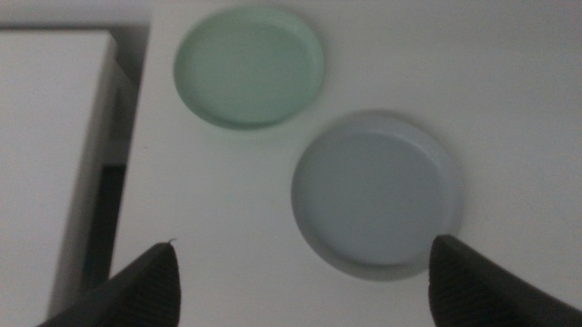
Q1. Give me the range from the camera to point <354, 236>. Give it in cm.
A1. 44.3 cm.

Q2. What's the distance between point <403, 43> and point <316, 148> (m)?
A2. 0.184 m.

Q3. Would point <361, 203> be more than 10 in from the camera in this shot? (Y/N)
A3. Y.

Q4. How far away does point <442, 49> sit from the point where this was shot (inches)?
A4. 20.5 in.

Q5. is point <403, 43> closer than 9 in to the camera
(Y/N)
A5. N.

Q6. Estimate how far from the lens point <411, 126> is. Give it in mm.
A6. 479 mm.

